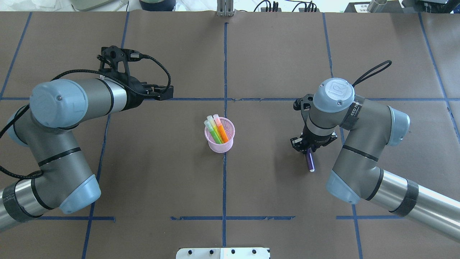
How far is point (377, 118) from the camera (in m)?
0.509
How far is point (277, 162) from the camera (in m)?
0.817
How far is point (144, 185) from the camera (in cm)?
78.9
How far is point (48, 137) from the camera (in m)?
0.456
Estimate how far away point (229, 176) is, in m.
0.797
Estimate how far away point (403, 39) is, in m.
0.993
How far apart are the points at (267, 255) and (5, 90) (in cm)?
105.0
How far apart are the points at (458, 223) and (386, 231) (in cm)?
31.0
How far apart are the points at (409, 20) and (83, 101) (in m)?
1.219
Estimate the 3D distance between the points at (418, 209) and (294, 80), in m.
0.570
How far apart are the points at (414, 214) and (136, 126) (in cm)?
79.5
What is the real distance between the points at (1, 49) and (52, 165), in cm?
84.7
